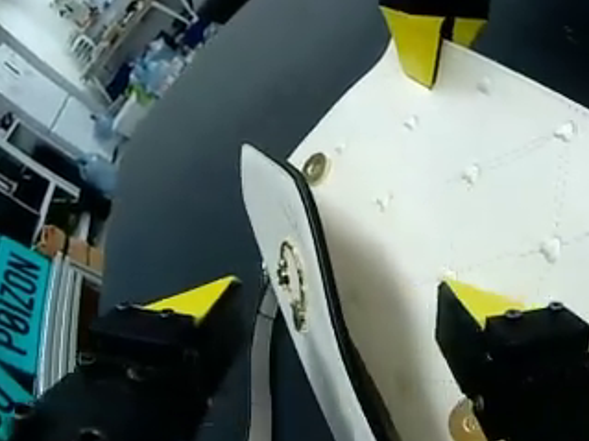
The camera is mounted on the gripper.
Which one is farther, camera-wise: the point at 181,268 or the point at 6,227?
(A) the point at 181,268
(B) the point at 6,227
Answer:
(B)
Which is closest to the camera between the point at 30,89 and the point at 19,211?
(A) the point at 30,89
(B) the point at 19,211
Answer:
(B)
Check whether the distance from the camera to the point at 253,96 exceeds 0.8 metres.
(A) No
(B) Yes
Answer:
(A)
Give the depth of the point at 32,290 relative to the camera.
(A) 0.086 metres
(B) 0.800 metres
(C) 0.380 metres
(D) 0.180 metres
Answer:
(B)
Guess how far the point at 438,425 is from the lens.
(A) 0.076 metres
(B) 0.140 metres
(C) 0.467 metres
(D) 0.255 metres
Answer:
(B)
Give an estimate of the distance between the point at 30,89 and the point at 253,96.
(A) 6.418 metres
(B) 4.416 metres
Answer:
(B)
